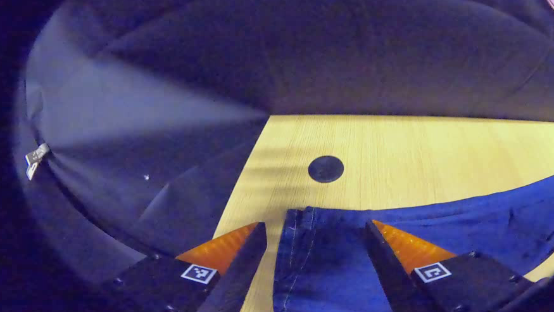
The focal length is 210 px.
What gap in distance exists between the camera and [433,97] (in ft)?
0.850

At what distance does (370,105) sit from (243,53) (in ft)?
0.790

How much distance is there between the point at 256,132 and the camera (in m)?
0.472

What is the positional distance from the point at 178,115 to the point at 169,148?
91 mm

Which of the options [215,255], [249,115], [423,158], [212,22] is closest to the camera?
[215,255]

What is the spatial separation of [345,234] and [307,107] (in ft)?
0.861

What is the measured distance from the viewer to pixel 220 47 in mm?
243

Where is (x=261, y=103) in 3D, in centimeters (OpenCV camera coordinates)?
(-3.3, -11.4, 37.9)

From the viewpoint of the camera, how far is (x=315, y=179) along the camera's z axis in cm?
32.4

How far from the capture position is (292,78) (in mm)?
295

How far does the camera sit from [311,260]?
0.226 meters

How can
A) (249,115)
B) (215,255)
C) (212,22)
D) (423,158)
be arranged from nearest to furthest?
(215,255) < (212,22) < (423,158) < (249,115)

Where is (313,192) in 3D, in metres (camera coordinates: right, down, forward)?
(0.055, 0.066, 0.310)

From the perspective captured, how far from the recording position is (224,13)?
0.185 metres

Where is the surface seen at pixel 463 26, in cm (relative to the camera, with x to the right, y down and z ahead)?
(21.5, -17.4, 11.2)

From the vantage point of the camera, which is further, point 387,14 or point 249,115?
point 249,115

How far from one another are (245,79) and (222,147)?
0.208 meters

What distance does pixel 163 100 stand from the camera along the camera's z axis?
1.124 ft

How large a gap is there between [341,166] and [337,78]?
162 millimetres

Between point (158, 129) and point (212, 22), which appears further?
point (158, 129)

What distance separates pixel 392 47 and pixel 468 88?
17.9cm

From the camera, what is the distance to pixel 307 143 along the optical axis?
377 mm
